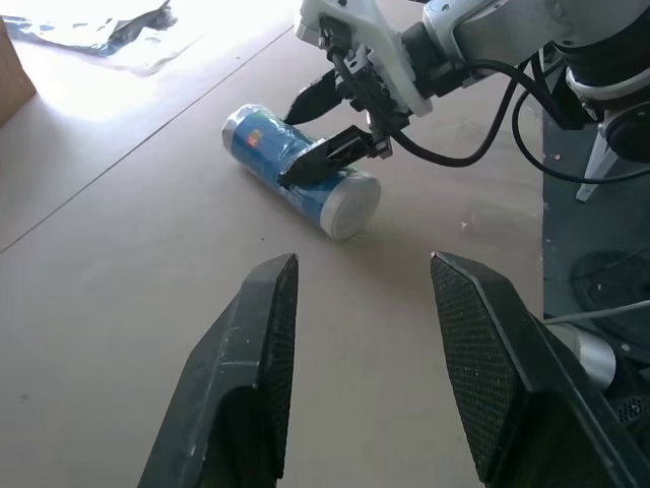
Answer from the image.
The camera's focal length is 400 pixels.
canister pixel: x=260, y=150
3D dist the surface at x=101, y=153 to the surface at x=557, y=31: 0.37 m
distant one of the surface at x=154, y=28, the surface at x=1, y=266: the surface at x=154, y=28
